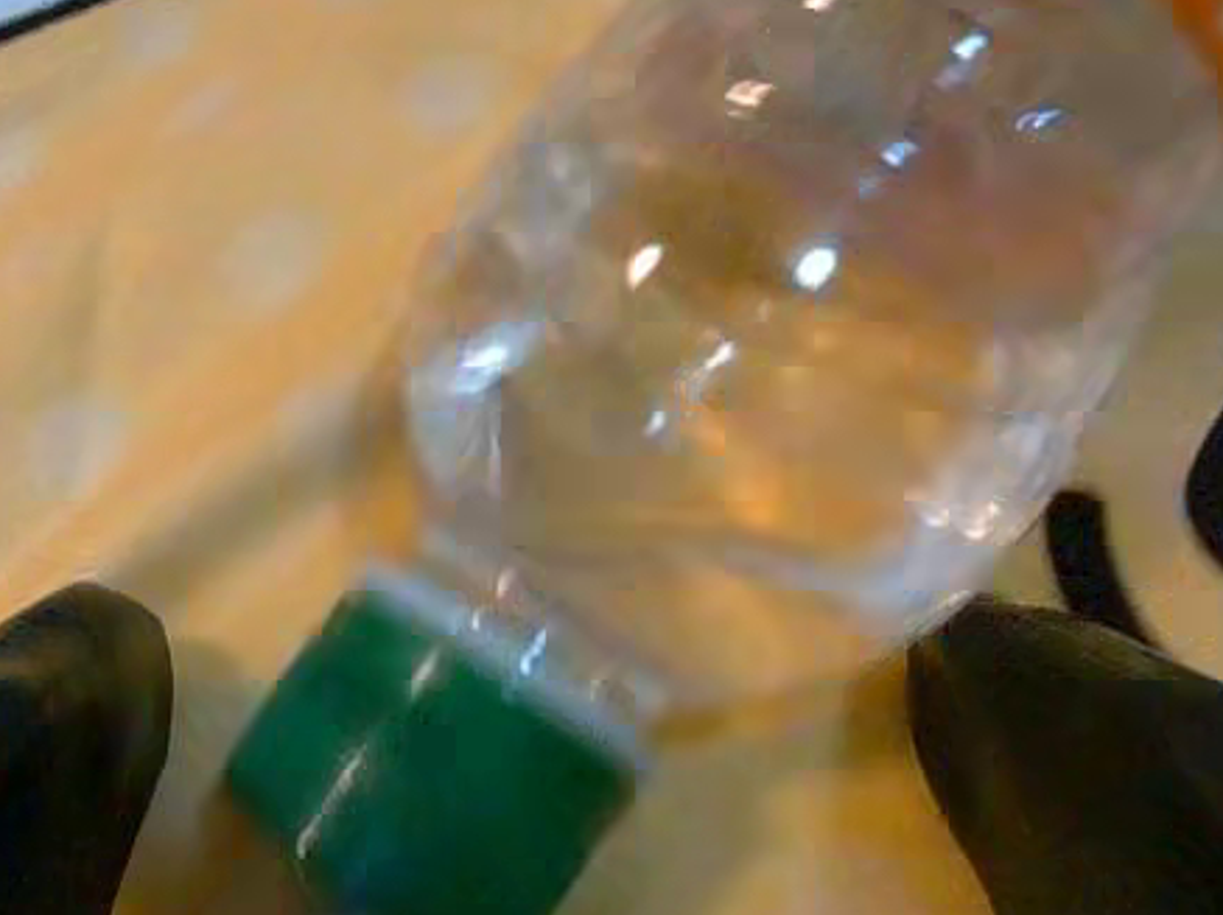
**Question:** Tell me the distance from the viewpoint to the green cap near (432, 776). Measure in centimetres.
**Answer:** about 8.9 cm

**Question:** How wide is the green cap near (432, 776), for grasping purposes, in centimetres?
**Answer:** about 2.9 cm

